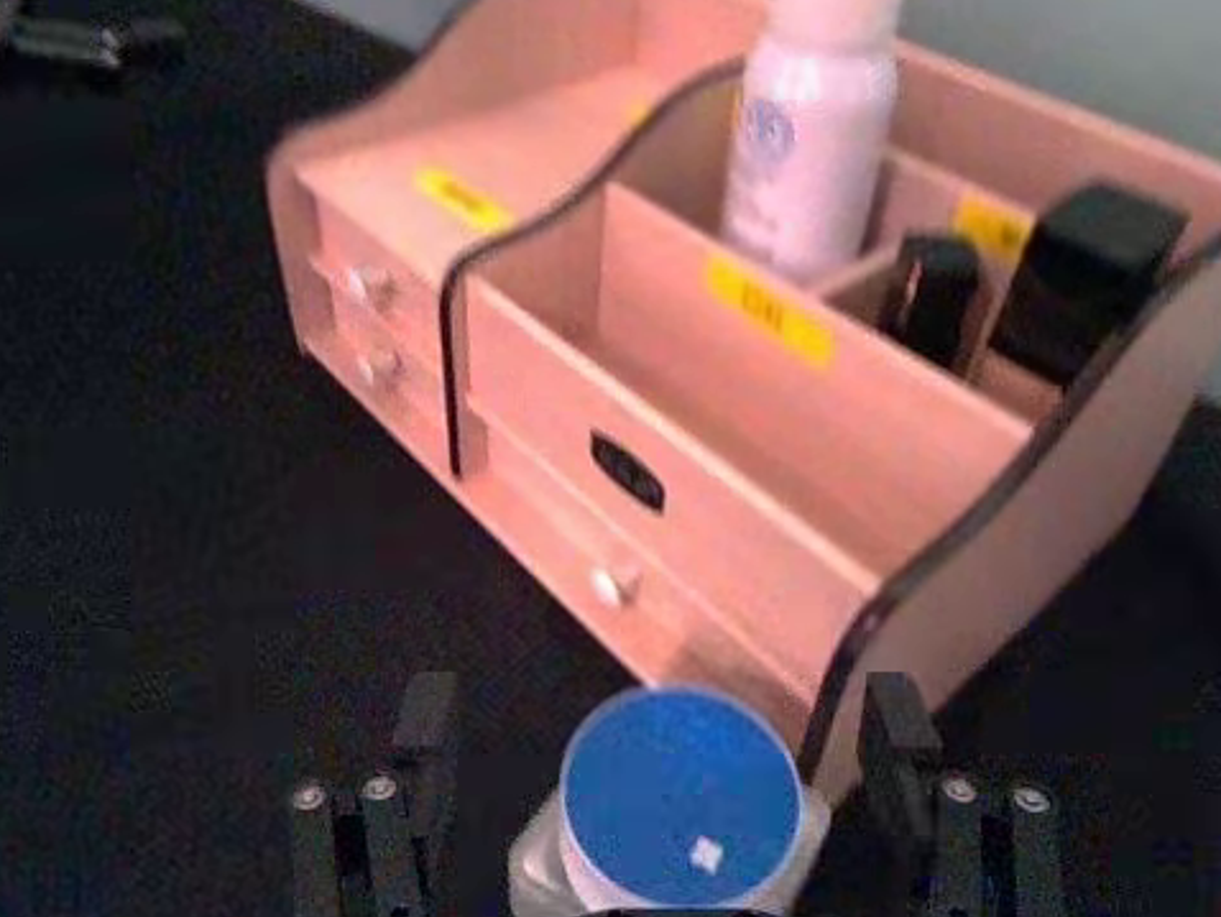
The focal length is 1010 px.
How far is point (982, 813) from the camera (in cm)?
13.4
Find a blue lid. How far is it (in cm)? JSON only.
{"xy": [680, 788], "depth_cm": 20.3}
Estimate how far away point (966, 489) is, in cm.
26.2
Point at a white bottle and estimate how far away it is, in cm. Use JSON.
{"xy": [821, 77], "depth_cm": 27.2}
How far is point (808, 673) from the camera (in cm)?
25.0
